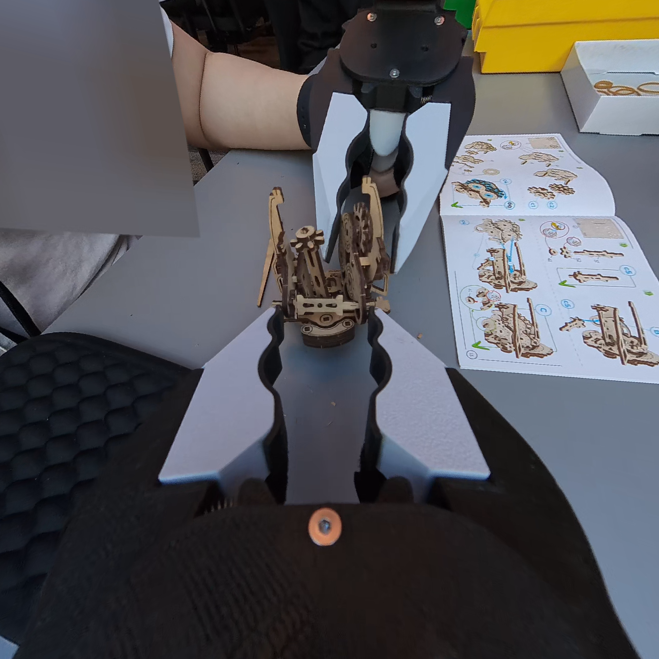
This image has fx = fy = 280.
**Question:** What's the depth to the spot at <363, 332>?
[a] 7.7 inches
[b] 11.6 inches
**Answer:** a

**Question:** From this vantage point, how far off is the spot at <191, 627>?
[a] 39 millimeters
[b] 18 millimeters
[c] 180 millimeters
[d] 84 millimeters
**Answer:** a

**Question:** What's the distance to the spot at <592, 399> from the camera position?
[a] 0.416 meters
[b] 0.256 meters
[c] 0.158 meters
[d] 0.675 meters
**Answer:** c

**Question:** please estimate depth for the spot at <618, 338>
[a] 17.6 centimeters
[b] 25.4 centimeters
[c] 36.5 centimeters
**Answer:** a

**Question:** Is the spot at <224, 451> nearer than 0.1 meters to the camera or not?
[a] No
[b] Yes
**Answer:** b

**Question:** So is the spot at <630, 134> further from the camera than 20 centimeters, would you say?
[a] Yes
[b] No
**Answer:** a

